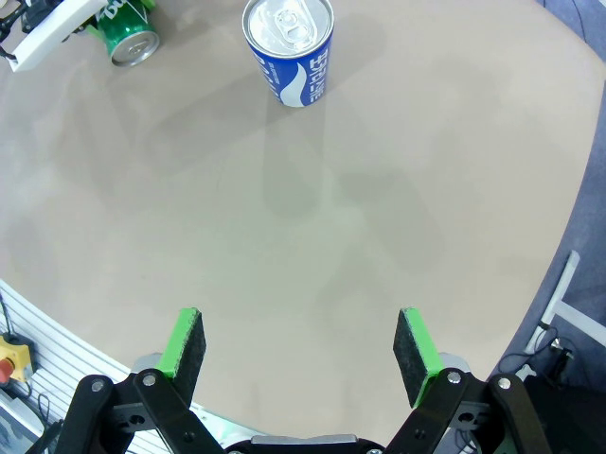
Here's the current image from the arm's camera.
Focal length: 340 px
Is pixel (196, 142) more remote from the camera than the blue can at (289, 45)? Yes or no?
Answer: yes
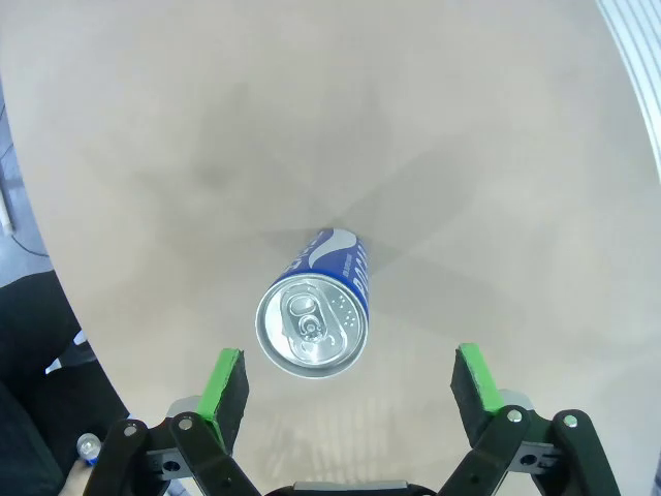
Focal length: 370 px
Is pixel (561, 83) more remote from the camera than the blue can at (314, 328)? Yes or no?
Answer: yes
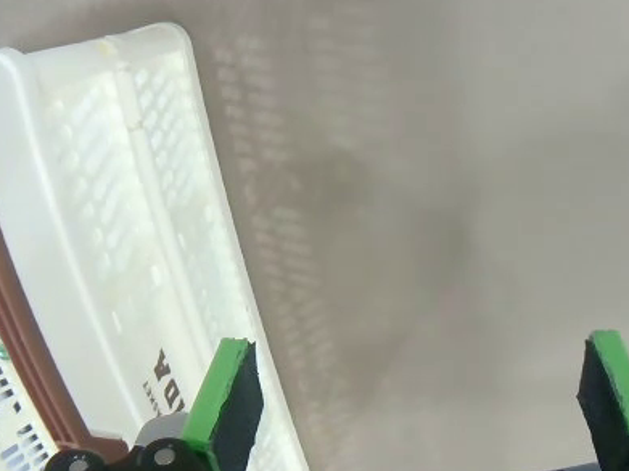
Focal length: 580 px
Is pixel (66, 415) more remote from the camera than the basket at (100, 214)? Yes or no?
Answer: no
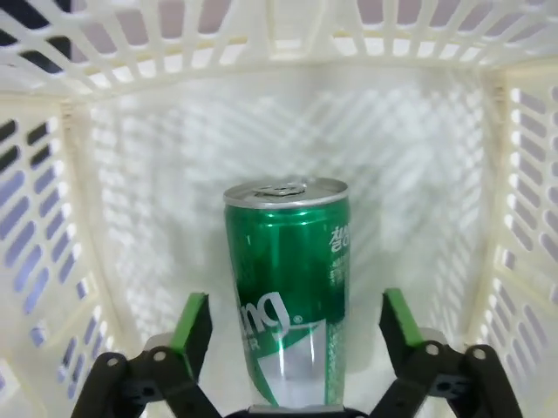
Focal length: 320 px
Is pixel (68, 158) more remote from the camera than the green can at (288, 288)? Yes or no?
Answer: yes
